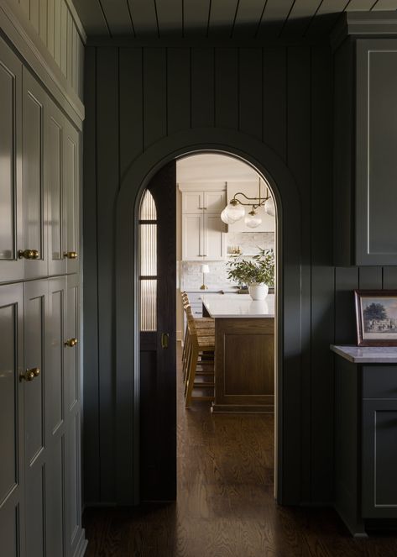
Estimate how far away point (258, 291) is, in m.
6.520
